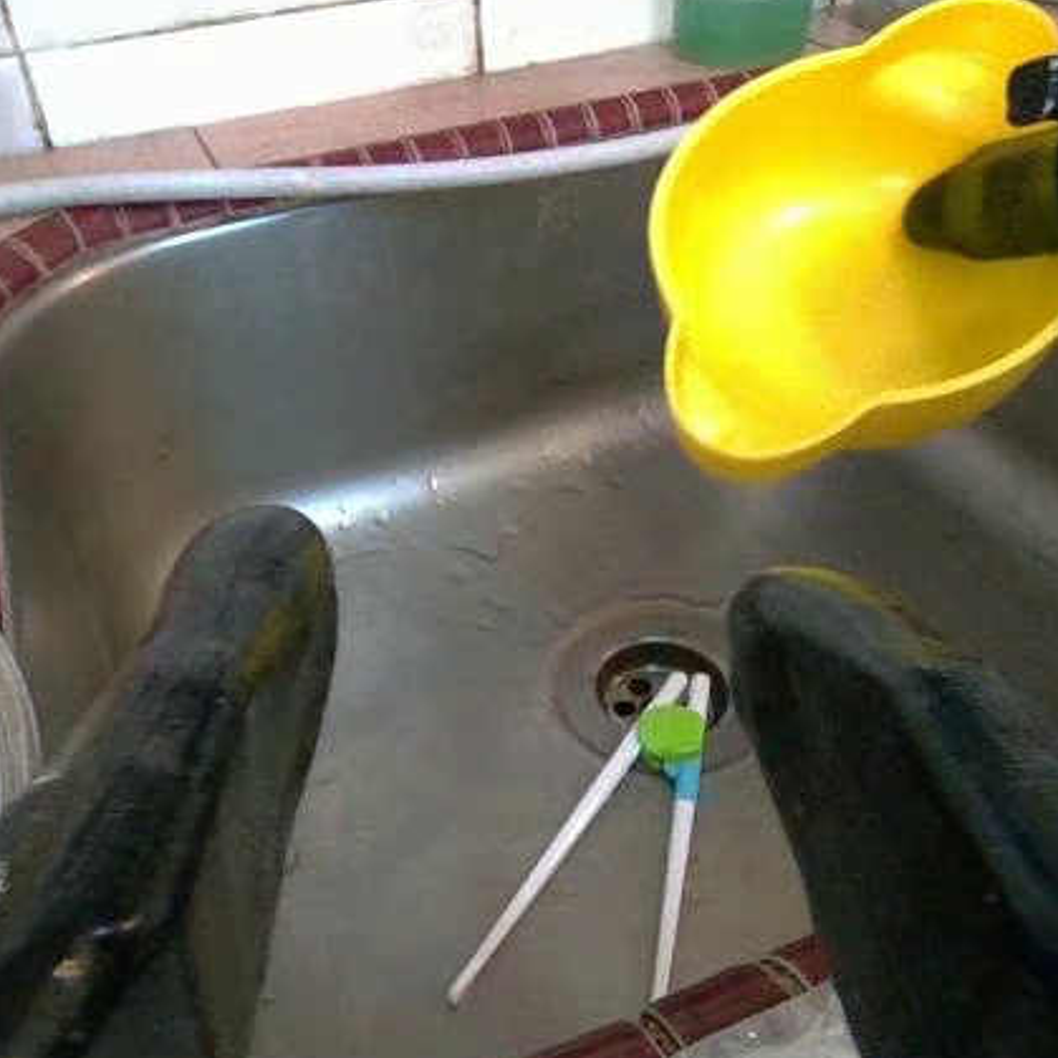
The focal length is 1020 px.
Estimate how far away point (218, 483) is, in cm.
42.2
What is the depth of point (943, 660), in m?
0.076
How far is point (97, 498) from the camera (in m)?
0.359
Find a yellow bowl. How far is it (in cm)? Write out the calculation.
Location: (824, 334)
Endpoints: (822, 56), (924, 434)
Apparent size = sqrt((924 - 822)^2 + (434 - 56)^2) = 392 px
Real size: about 11.4 cm
Depth = focal length * real size / apparent size = 1020 * 11.4 / 392 = 29.7 cm
